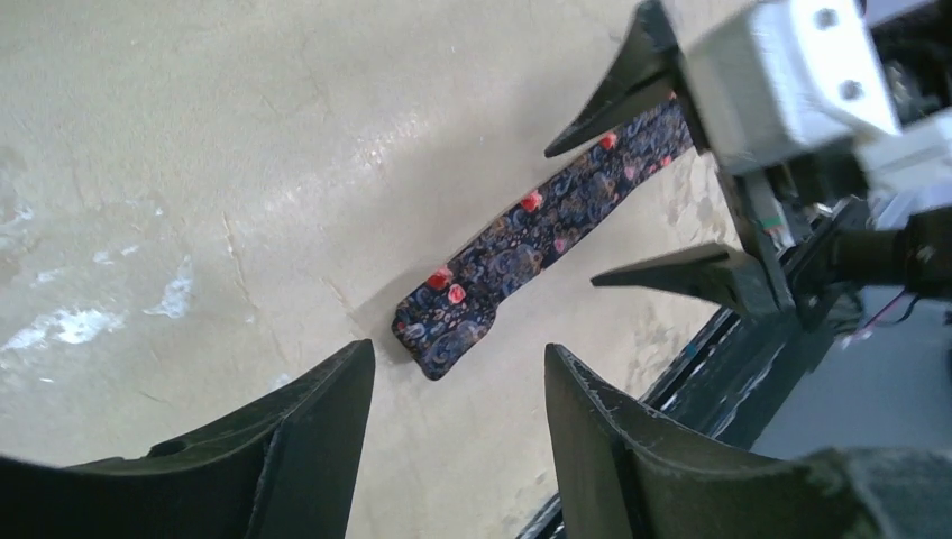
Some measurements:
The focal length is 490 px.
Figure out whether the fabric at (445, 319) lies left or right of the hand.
left

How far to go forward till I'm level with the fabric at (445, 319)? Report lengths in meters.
0.073

